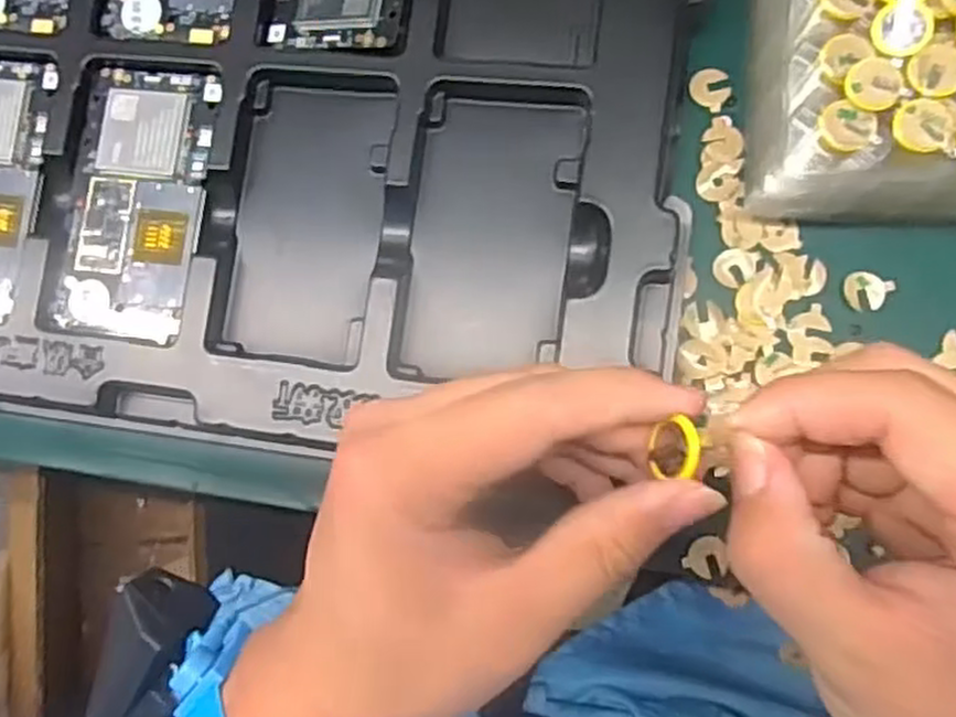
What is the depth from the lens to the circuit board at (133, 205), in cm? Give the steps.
Edge pixels: (161, 68), (110, 337)
Physical size parallel to the image plane ~ 12.7 cm
Size in the image = sqrt((161 - 110)**2 + (337 - 68)**2) = 274 px
Focal length ~ 810 px
Distance = focal length * physical size / size in the image = 810 * 12.7 / 274 = 37.5 cm
